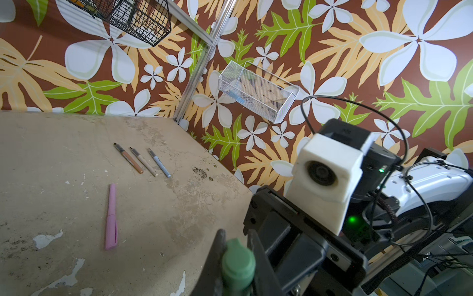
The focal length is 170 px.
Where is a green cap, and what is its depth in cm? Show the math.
Pixel: (238, 267)
Opposite edges: (221, 267), (255, 267)
Apparent size = 255 - 221 = 34 px
Real size ≈ 1.3 cm
Depth = focal length * real size / apparent size = 170 * 1.3 / 34 = 6.5 cm
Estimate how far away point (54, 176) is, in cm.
31.7
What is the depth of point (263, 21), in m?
0.674
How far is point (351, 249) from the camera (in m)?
0.129
